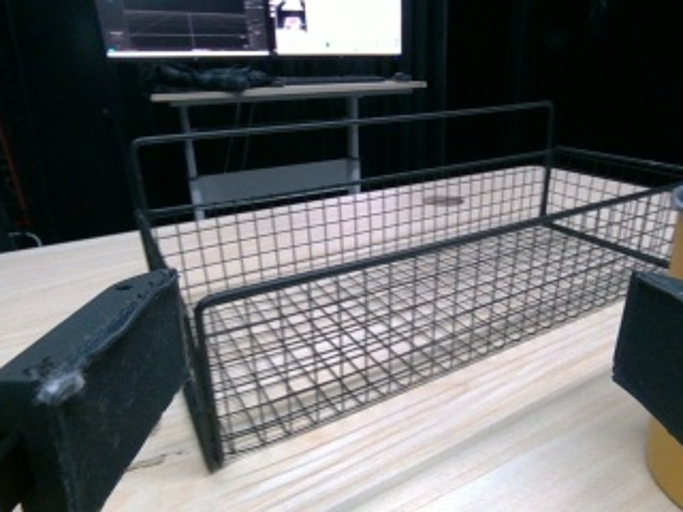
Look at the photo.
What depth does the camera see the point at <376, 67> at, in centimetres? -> 214.3 cm
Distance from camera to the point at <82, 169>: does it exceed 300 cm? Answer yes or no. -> no
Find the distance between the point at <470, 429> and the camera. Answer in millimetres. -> 212 mm
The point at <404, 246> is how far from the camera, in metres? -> 0.432 m
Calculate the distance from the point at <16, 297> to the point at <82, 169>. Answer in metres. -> 1.514 m
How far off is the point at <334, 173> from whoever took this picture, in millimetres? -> 2279 mm
